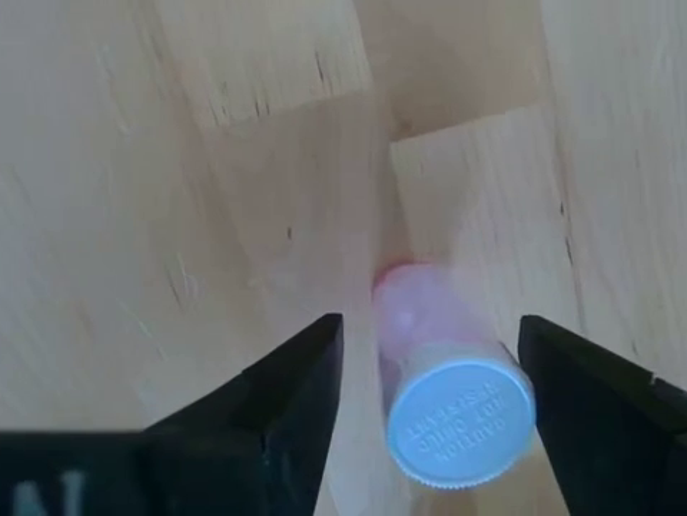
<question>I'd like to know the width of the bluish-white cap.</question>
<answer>approx. 0.026 metres</answer>
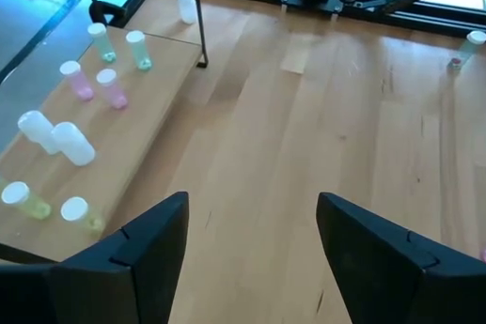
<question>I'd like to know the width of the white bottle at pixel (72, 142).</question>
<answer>approx. 0.034 metres</answer>
